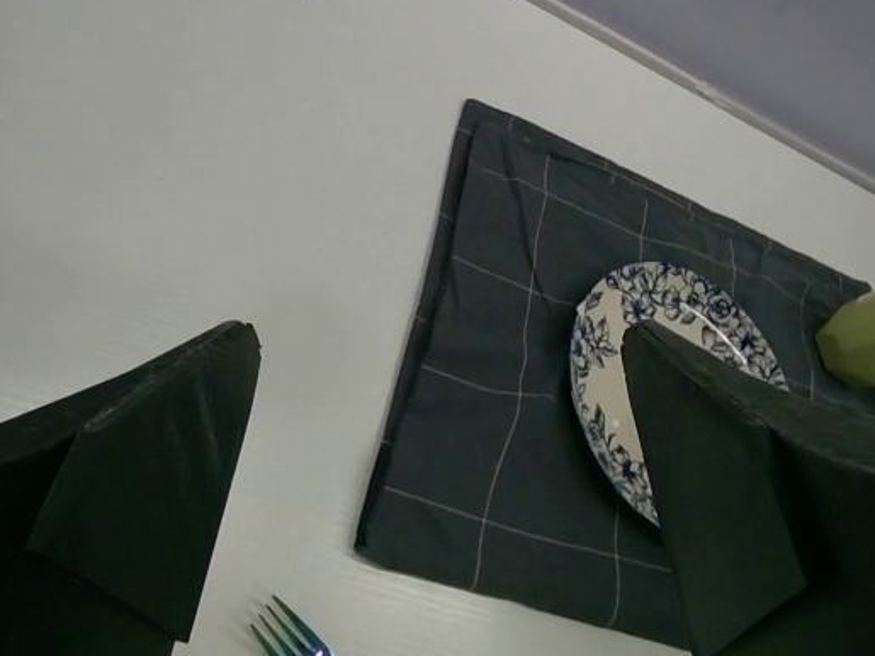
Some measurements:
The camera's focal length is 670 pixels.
(1) If the gripper moves 10 cm in the direction it points, is it still short of the plate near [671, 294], or not?
A: Yes
B: No
Solution: A
(2) If the gripper moves 8 cm in the direction it points, is it still short of the cloth near [490, 502], or not?
A: No
B: Yes
Solution: A
(3) Which way to the cloth near [490, 502] from the tool tip, left or right?
A: left
B: right
Solution: B
(4) Test item: indicate whether the plate is located left or right of the gripper.
A: right
B: left
Solution: A
